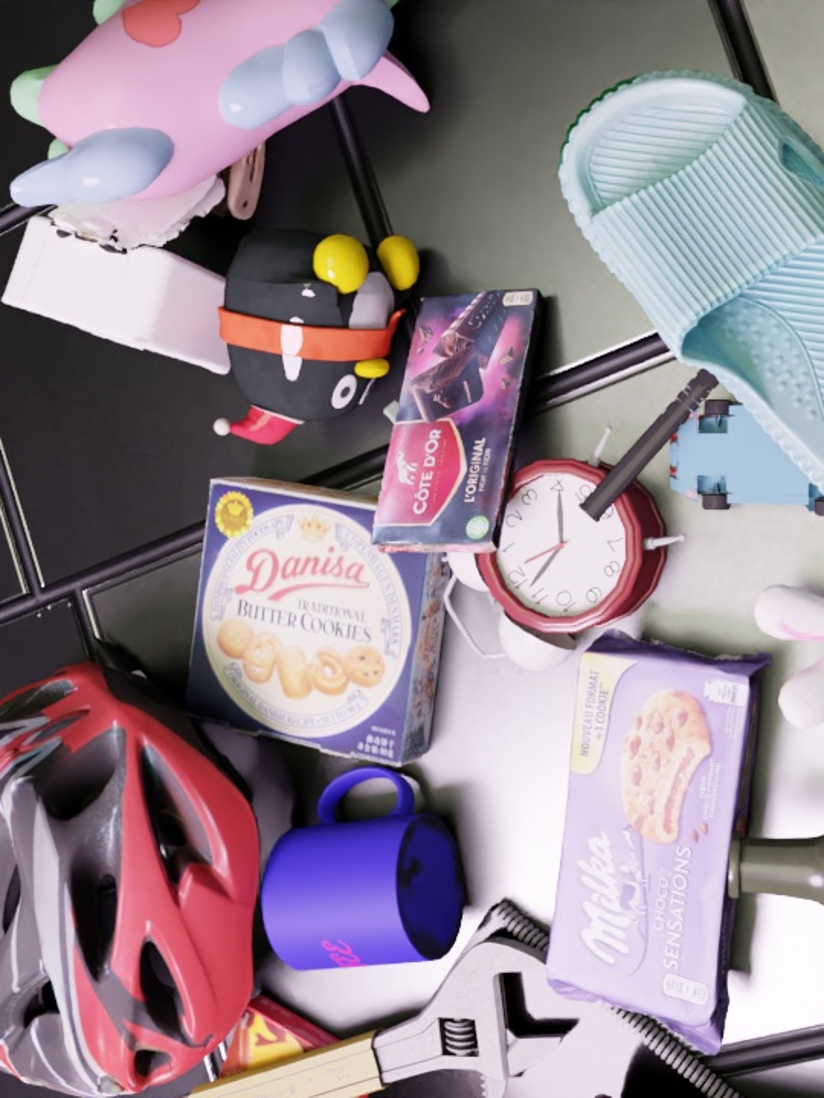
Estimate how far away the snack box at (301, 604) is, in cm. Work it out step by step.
Endpoints: (337, 491), (304, 747)
Real size ≈ 14.8 cm
Size in pixels = √((337 − 304)² + (747 − 491)²) = 258 px
Focal length ≈ 1400 px
Depth = focal length × real size / size in pixels = 1400 × 14.8 / 258 = 80.3 cm
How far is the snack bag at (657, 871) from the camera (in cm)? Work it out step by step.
Endpoints: (673, 646), (630, 1010)
Real size ≈ 19.0 cm
Size in pixels = √((673 − 630)² + (1010 − 646)²) = 367 px
Depth = focal length × real size / size in pixels = 1400 × 19.0 / 367 = 72.5 cm
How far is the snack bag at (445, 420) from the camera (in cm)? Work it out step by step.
Endpoints: (481, 291), (430, 552)
Real size ≈ 14.2 cm
Size in pixels = √((481 − 430)² + (552 − 291)²) = 266 px
Depth = focal length × real size / size in pixels = 1400 × 14.2 / 266 = 74.7 cm
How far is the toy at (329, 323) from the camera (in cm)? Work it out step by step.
Endpoints: (272, 229), (272, 444)
Real size ≈ 11.8 cm
Size in pixels = 444 − 229 = 215 px
Depth = focal length × real size / size in pixels = 1400 × 11.8 / 215 = 76.8 cm
